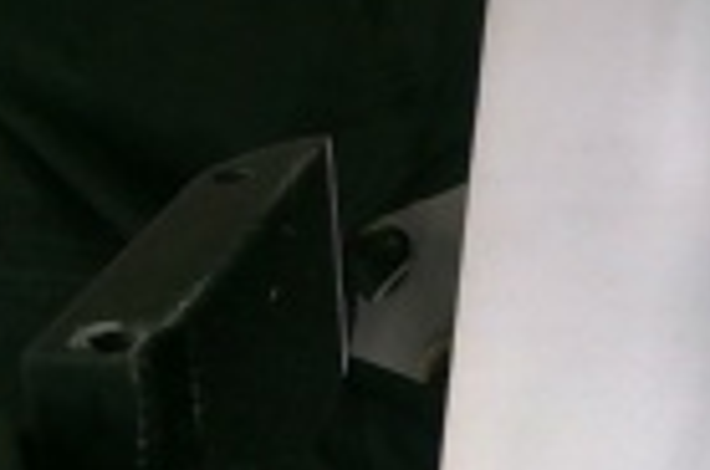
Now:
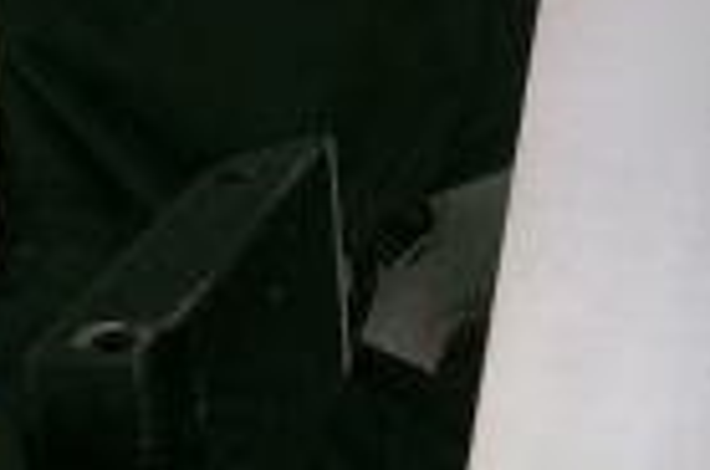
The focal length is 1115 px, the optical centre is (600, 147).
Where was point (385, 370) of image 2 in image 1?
[373, 378]
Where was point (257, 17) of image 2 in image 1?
[216, 35]
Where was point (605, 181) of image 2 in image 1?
[560, 165]
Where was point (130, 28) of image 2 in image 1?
[90, 50]
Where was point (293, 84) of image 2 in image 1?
[254, 98]
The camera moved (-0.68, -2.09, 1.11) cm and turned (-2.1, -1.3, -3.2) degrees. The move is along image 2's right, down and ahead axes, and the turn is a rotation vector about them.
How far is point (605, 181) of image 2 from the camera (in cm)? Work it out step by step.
In image 1: (560, 165)
Lens distortion: small
Without the rotation = (560, 165) rotated by (2.1, 1.3, 3.2) degrees = (586, 123)
Disparity in y = 123 - 181 = -58 px
Pixels from centre = 123 - 147 = -24 px
Depth = (focal length * move down - pixels from centre * move ahead) / disparity = (1115 * (-2.09) - (-24) * 1.11) / (-58) = (-2330.35 - (-26.64)) / (-58) = -2303.71 / (-58) = 39.7 cm
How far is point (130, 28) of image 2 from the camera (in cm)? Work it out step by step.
In image 1: (90, 50)
Lens distortion: small
Without the rotation = (90, 50) rotated by (2.1, 1.3, 3.2) degrees = (125, -18)
Disparity in y = -18 - 28 = -46 px
Pixels from centre = -18 - 147 = -165 px
Depth = (focal length * move down - pixels from centre * move ahead) / disparity = (1115 * (-2.09) - (-165) * 1.11) / (-46) = (-2330.35 - (-183.15)) / (-46) = -2147.2 / (-46) = 46.7 cm
